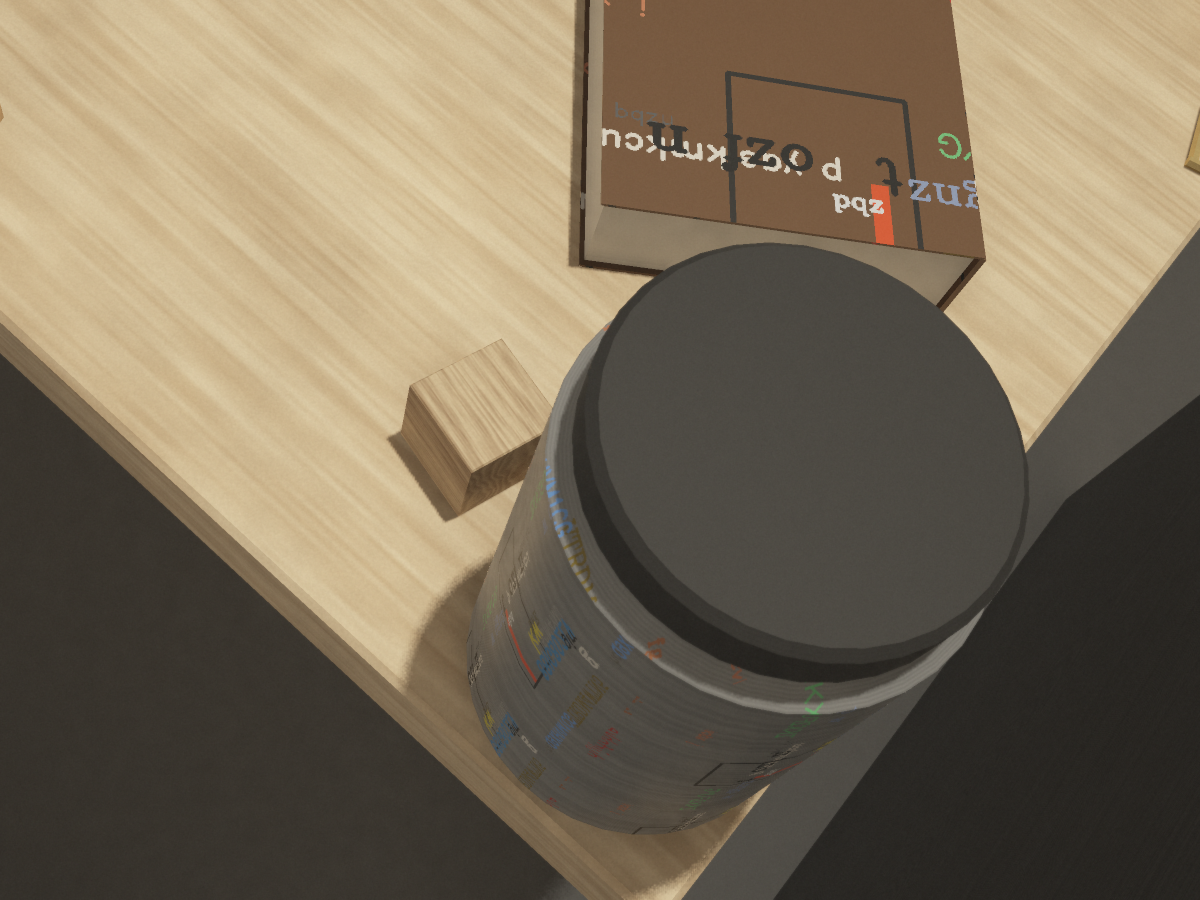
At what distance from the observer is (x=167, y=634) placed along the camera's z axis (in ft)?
4.014

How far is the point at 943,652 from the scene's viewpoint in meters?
0.245

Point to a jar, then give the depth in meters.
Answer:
[741,535], 0.226 meters

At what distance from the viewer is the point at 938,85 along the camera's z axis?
433mm

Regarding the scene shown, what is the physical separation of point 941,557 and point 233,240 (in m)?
0.241

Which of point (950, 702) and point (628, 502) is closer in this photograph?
point (628, 502)

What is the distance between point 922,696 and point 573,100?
40.68 inches

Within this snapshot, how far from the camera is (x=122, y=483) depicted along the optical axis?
4.185ft

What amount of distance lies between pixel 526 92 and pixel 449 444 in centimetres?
14.6

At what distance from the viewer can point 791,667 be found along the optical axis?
225mm

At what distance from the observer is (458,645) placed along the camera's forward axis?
0.352m

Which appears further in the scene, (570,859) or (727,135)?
(727,135)

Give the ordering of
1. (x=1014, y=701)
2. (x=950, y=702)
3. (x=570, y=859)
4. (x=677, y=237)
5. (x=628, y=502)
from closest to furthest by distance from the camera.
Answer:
(x=628, y=502)
(x=570, y=859)
(x=677, y=237)
(x=1014, y=701)
(x=950, y=702)

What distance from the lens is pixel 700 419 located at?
234 mm

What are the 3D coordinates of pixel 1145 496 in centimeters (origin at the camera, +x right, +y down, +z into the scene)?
(46.2, 3.9, 115.0)

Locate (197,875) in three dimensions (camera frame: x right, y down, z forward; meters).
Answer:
(-0.338, 0.358, 1.141)

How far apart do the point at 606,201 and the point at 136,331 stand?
135 mm

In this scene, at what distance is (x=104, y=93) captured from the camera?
40.3 cm
